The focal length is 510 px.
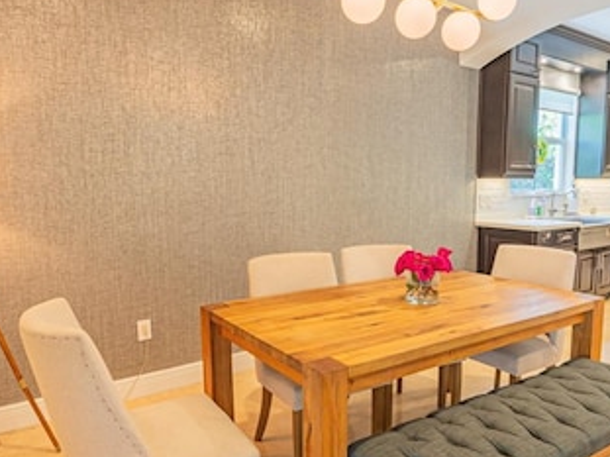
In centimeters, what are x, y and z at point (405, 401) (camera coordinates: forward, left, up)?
(291, -58, -99)

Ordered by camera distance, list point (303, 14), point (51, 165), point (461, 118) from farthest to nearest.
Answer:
point (461, 118) > point (303, 14) > point (51, 165)

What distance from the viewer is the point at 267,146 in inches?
129

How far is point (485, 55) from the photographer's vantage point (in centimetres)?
432

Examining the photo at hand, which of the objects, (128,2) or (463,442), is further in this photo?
(128,2)

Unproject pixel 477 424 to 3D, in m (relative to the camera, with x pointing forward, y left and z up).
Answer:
(1.64, -0.56, -0.64)

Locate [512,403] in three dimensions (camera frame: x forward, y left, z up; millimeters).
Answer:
(1791, -741, -621)

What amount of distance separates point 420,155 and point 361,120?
70 centimetres

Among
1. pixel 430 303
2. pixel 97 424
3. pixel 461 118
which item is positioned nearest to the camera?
pixel 97 424

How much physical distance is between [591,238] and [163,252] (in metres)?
3.92

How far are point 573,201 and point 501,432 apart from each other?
4.74 meters

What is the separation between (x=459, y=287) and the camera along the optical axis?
2468 mm

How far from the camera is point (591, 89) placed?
5448mm

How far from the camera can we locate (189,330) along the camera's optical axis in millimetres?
3129

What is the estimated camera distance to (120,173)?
280cm

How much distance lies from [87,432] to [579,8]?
12.8 feet

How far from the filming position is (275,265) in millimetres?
2509

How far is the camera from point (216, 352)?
6.76 feet

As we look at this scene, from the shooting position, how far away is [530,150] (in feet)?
15.4

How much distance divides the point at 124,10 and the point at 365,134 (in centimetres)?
178

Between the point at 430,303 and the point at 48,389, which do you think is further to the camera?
the point at 430,303

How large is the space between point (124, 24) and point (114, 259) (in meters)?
1.25

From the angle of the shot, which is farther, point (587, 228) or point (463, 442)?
point (587, 228)
